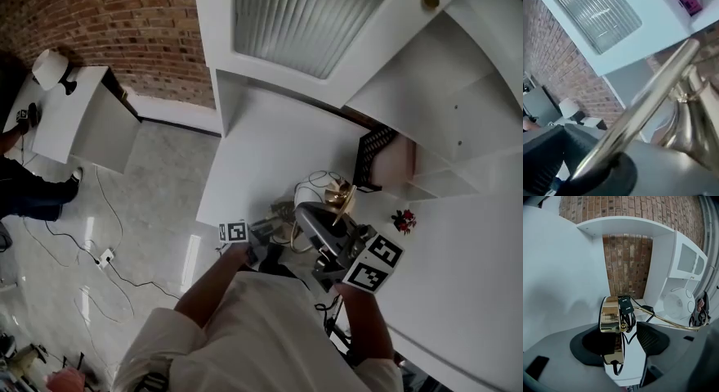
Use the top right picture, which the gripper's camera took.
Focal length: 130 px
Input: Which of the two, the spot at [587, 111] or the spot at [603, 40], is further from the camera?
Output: The spot at [587, 111]
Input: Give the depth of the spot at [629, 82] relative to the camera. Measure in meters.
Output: 0.510m
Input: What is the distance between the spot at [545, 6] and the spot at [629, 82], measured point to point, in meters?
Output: 0.972m
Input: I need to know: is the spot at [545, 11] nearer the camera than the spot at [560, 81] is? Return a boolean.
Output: True
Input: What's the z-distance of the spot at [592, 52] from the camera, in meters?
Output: 0.369m
